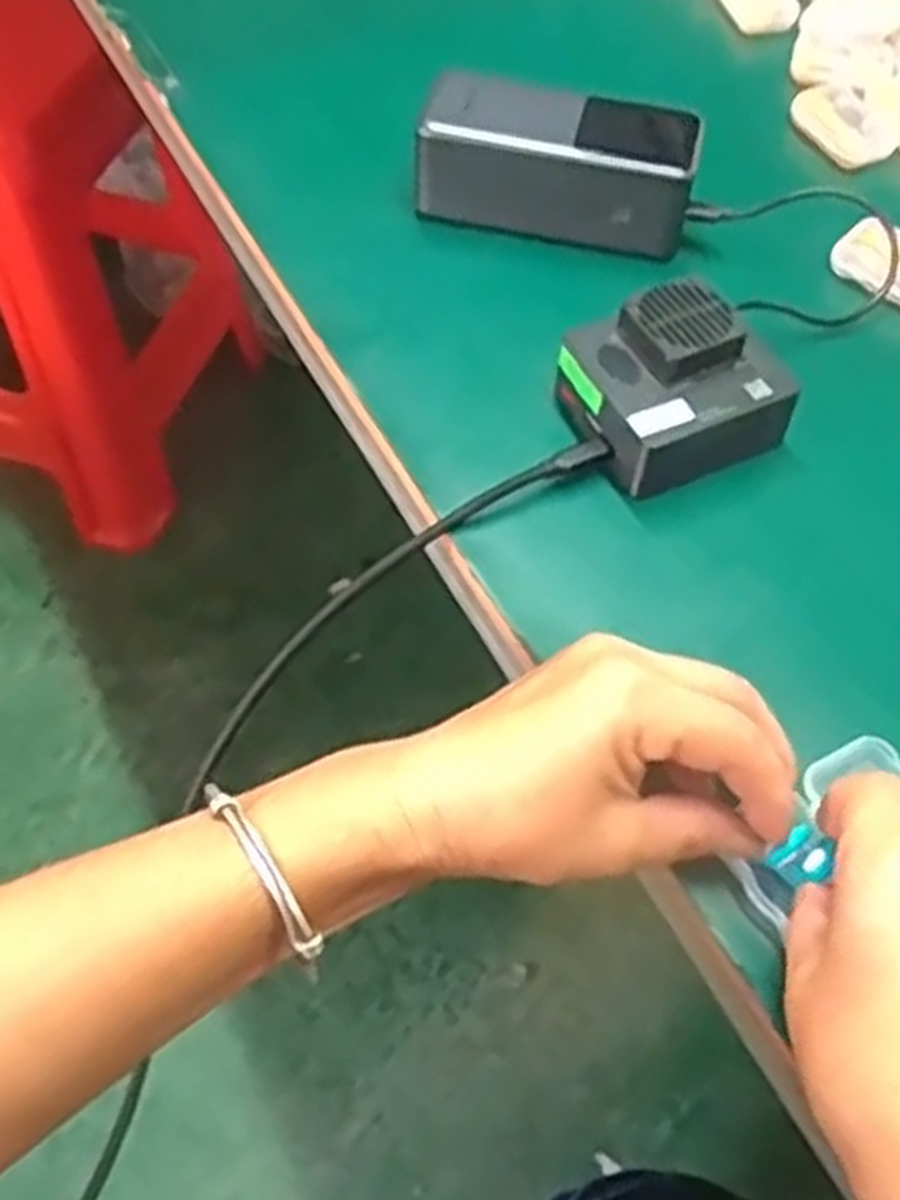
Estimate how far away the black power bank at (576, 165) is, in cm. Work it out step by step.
Edges: (415, 139), (692, 188)
Actual size ≈ 13.4 cm
Apparent size = √((692 - 415)² + (188 - 139)²) = 281 px
Focal length ≈ 1150 px
Depth = focal length × actual size / apparent size = 1150 × 13.4 / 281 = 54.8 cm
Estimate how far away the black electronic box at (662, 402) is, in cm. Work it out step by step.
Edges: (579, 438), (757, 338)
Actual size ≈ 8.5 cm
Apparent size = √((757 - 579)² + (438 - 338)²) = 204 px
Depth = focal length × actual size / apparent size = 1150 × 8.5 / 204 = 47.9 cm
